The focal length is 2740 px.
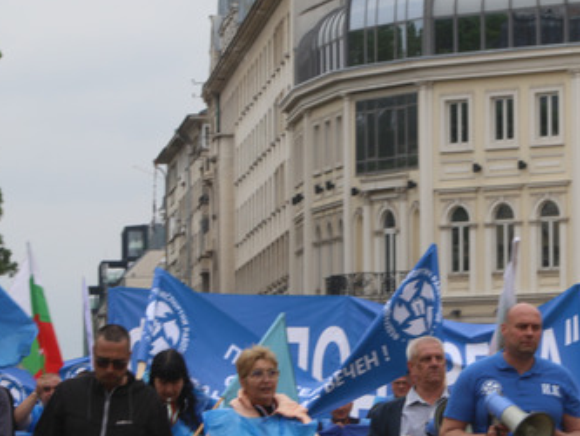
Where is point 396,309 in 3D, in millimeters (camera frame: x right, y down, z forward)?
(721, 622, 18647)

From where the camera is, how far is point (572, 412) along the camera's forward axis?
13.6 meters

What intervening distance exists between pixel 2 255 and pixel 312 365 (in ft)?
148

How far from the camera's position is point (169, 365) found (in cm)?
1436

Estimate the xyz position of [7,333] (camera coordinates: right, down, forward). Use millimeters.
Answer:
(-1933, 796, 19017)

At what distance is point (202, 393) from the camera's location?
21.7 meters

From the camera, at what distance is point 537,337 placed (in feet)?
44.3

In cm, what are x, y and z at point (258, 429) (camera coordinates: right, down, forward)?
(-15, 105, 1361)

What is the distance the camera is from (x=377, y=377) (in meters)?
18.3

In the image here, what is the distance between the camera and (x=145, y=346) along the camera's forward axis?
20932 millimetres

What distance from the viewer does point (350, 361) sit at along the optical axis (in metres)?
18.2

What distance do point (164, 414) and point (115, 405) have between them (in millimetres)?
282

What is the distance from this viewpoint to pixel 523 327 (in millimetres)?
13427

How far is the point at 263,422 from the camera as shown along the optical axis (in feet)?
44.7
